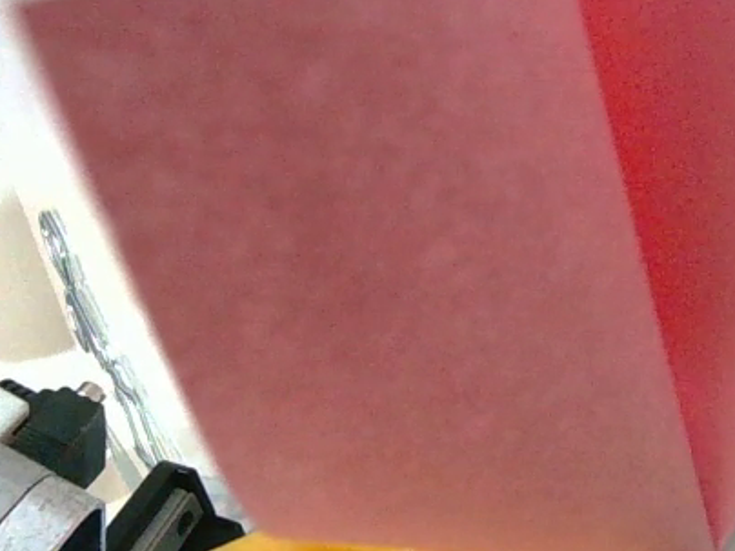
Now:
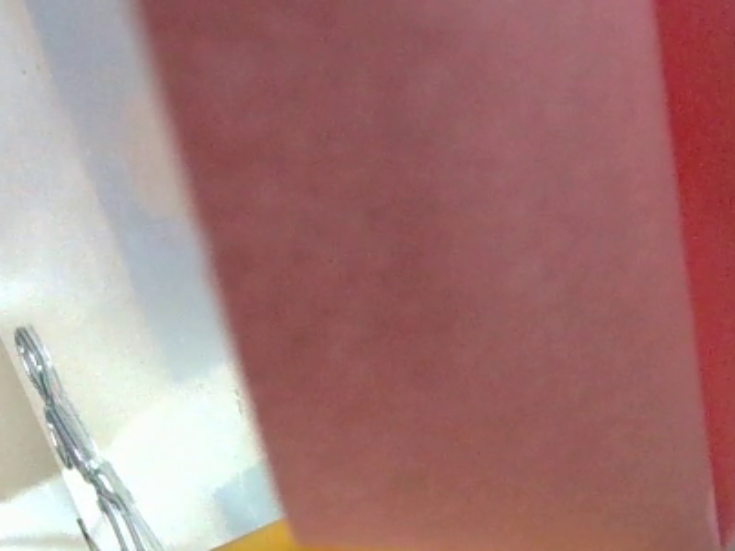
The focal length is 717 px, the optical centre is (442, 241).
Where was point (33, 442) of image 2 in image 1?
[54, 319]
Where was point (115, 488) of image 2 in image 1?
[131, 383]
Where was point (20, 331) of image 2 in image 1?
[45, 215]
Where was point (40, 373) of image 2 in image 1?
[63, 259]
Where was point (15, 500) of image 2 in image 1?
[34, 370]
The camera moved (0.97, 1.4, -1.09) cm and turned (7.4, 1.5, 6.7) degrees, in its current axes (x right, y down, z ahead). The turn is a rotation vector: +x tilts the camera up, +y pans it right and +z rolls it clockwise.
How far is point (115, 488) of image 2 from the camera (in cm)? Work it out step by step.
Match in image 1: (131, 383)
Lens distortion: small
Corrected for the turn = (131, 383) rotated by (-7.4, -1.5, -6.7) degrees = (121, 523)
Parallax in y = 523 - 488 = 35 px
Pixels from centre = 523 - 241 = 282 px
Depth = (focal length * move down - pixels from centre * move ahead) / parallax = (717 * 1.4 - 282 * (-1.09)) / 35 = (1003.8 - (-307.38)) / 35 = 1311.18 / 35 = 37.5 cm
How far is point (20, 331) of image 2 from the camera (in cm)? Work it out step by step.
Match in image 1: (45, 215)
Lens distortion: small
Corrected for the turn = (45, 215) rotated by (-7.4, -1.5, -6.7) degrees = (22, 357)
Parallax in y = 357 - 331 = 26 px
Pixels from centre = 357 - 241 = 116 px
Depth = (focal length * move down - pixels from centre * move ahead) / parallax = (717 * 1.4 - 116 * (-1.09)) / 26 = (1003.8 - (-126.44)) / 26 = 1130.24 / 26 = 43.5 cm
